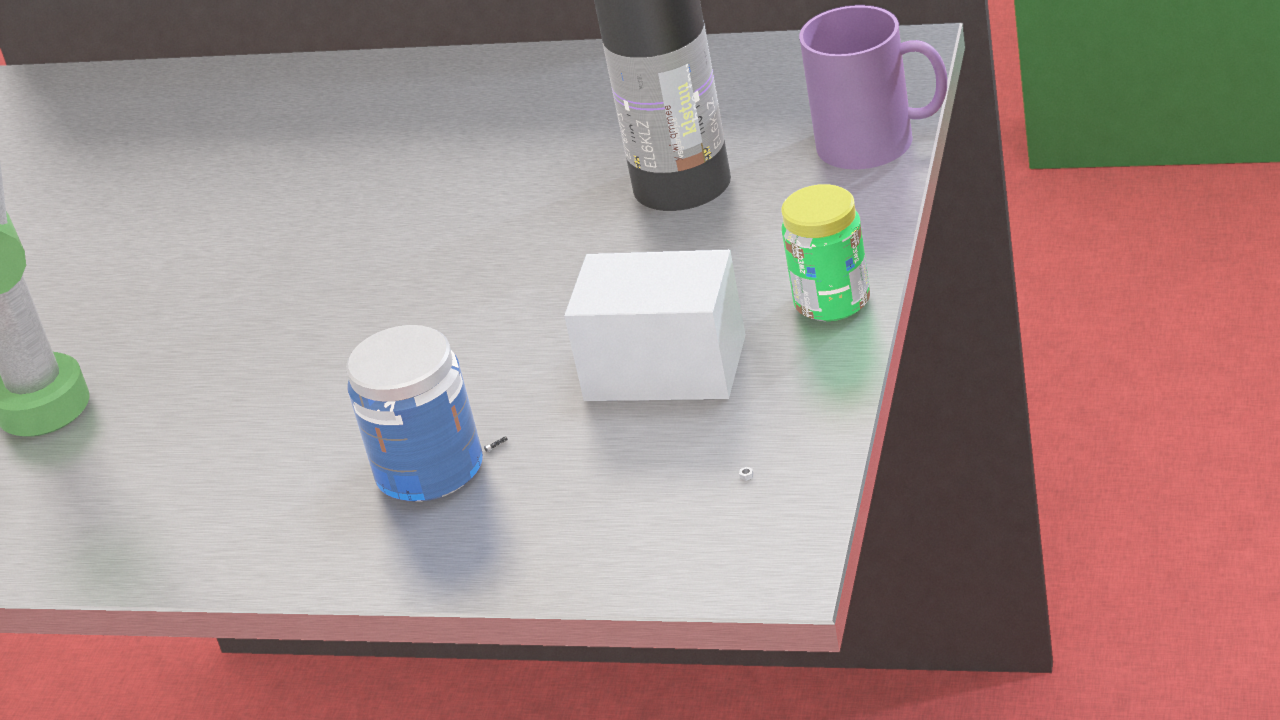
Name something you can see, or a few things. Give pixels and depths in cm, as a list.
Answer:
- jar (413, 413): 186.2 cm

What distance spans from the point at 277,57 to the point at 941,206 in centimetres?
70.0

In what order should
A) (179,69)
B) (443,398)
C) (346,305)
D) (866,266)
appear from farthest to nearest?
(179,69) → (346,305) → (866,266) → (443,398)

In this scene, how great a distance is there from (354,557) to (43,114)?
85.4 centimetres

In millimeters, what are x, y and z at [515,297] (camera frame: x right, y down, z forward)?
(-105, -53, 2120)

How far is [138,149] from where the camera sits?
2.44 m

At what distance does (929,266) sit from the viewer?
265.3 centimetres

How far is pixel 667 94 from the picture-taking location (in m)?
2.12

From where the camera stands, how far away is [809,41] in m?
2.18

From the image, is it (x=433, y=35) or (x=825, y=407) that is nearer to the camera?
(x=825, y=407)

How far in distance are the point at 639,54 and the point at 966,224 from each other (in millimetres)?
629

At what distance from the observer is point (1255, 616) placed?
3.00 meters

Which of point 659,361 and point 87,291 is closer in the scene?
point 659,361

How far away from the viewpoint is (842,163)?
86.25 inches

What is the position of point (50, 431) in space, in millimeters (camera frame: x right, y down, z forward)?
(-488, 59, 2071)

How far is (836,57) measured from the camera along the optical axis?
2124 millimetres

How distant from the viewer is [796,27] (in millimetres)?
2508

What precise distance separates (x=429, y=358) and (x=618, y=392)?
17.5 cm
